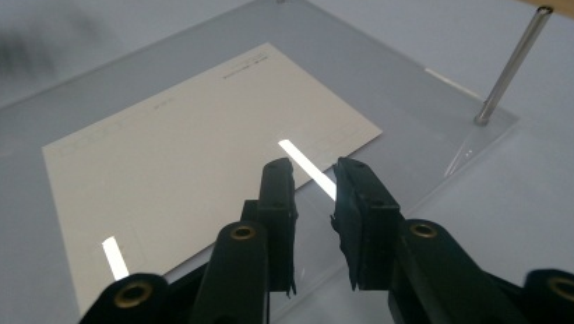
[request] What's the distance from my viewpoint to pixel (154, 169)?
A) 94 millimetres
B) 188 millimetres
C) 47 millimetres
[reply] B)
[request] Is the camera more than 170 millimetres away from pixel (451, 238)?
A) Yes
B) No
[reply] B)
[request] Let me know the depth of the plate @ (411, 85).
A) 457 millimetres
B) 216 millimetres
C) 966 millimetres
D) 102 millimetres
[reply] B)
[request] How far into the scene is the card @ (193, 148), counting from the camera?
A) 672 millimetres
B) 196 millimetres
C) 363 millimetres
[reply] B)
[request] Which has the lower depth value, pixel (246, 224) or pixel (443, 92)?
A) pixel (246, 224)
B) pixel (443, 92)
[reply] A)
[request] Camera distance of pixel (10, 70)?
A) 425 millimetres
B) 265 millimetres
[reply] B)
